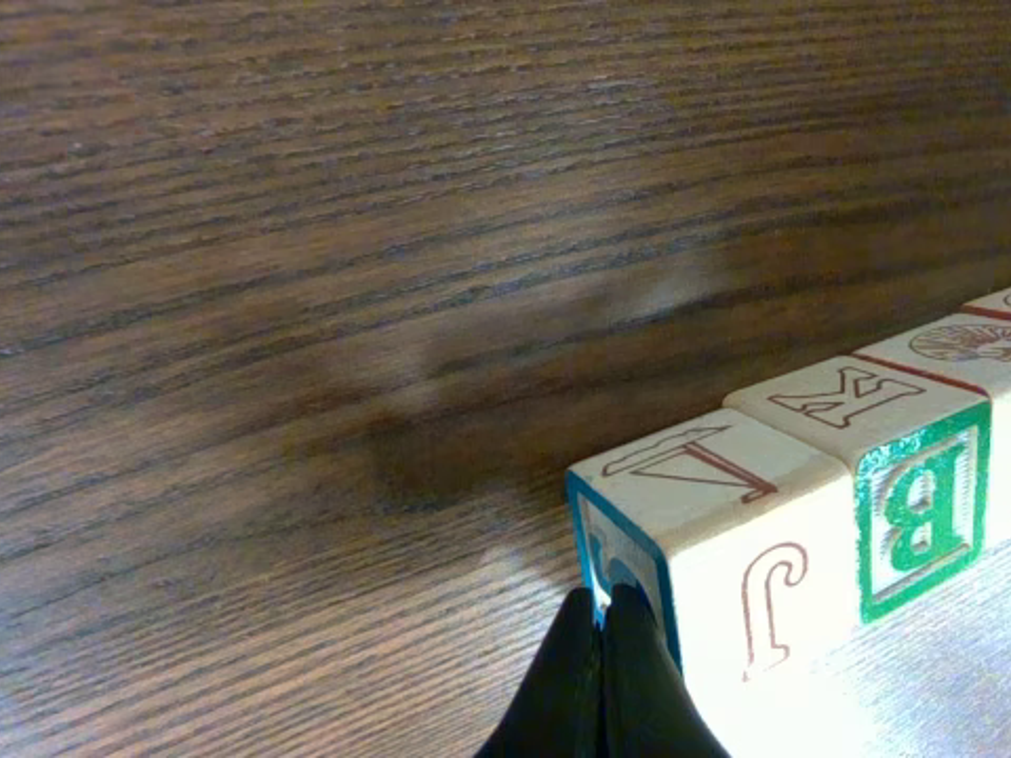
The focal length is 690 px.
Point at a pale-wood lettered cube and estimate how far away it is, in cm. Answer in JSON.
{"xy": [904, 424], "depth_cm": 10.1}
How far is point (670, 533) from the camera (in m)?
0.09
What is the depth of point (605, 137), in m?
0.10
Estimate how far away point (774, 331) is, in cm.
12.2
